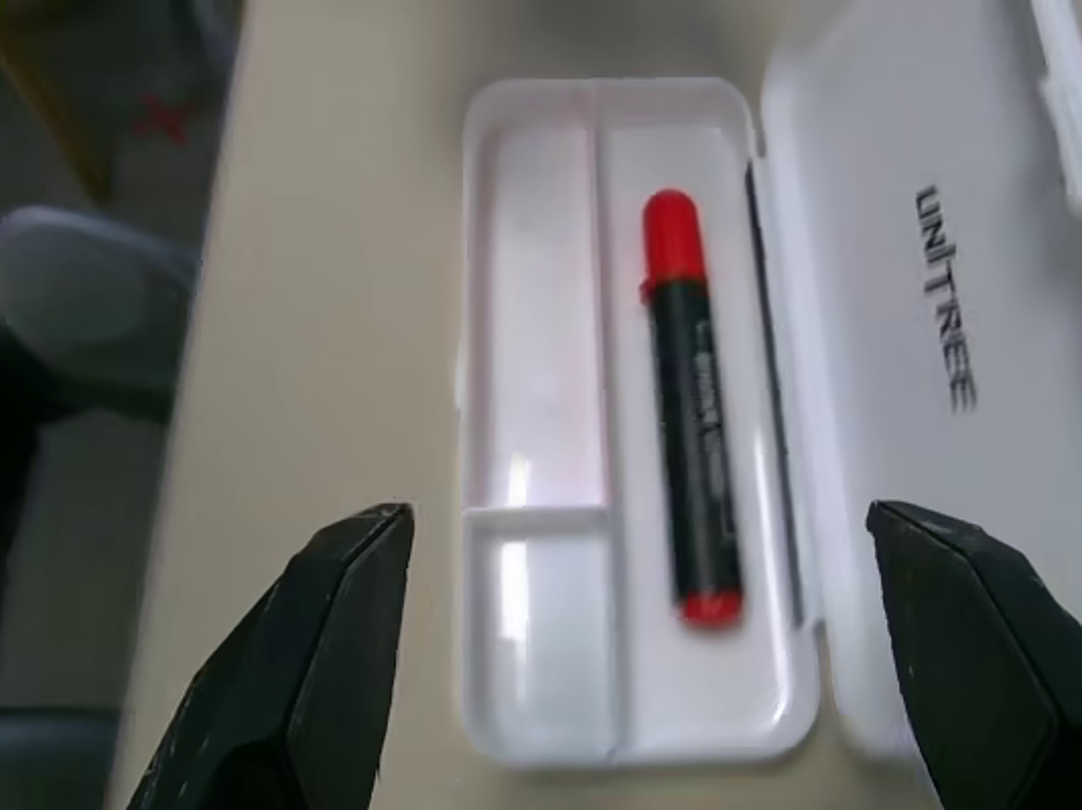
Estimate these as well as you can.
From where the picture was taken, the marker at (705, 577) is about 19.5cm away.
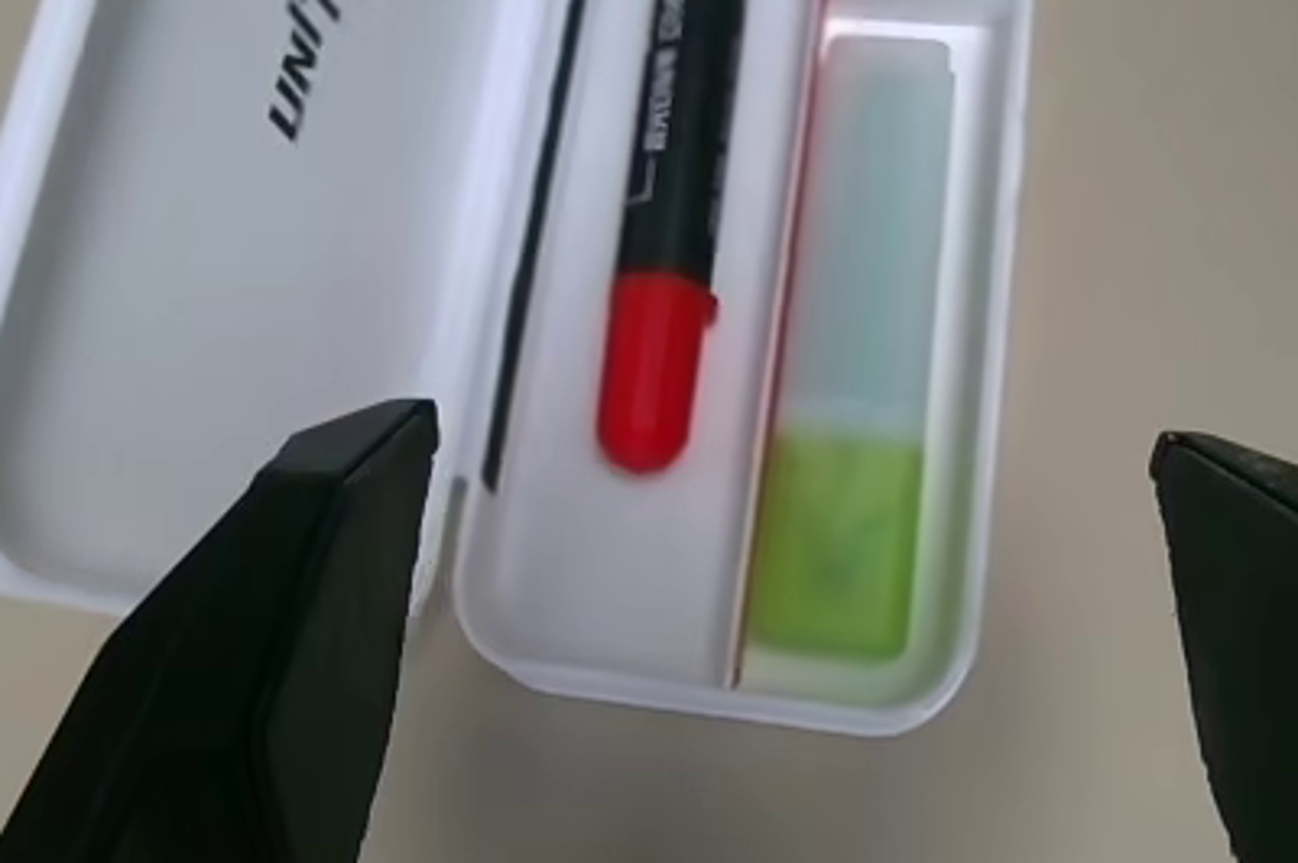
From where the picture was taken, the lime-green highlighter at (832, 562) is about 20.8cm away.
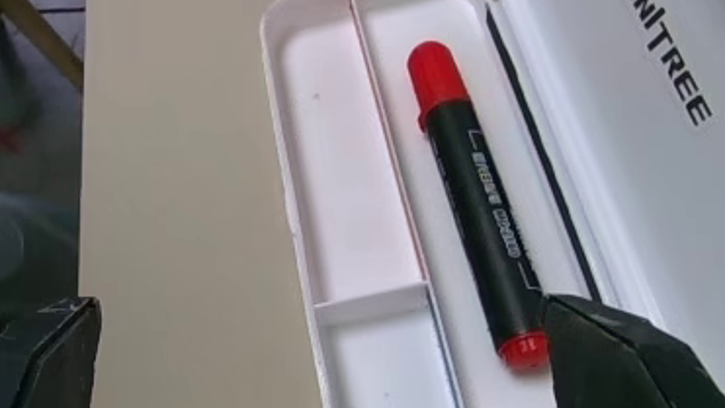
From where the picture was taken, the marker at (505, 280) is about 22.7cm away.
